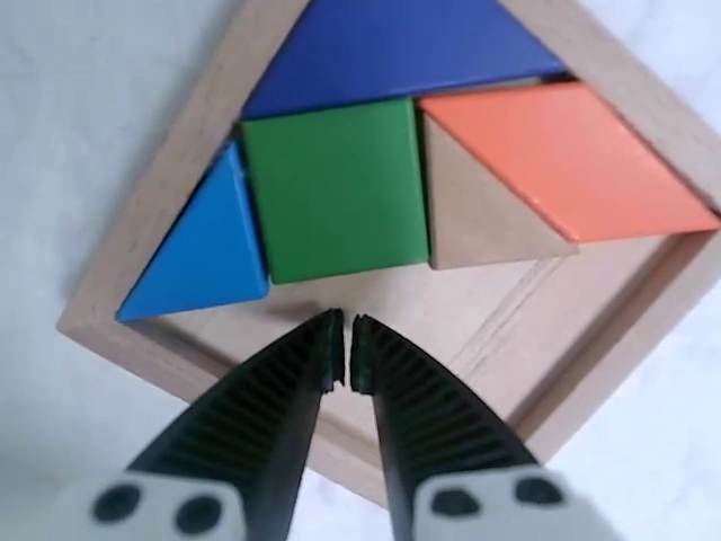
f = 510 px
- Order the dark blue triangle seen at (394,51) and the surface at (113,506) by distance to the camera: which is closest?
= surface at (113,506)
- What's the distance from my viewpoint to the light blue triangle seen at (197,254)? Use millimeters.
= 114
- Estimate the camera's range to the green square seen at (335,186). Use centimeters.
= 11.1
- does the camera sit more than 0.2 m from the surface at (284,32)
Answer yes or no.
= No.
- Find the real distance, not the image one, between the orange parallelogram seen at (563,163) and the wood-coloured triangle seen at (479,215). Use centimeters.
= 2.2
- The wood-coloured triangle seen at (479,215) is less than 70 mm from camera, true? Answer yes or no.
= No.
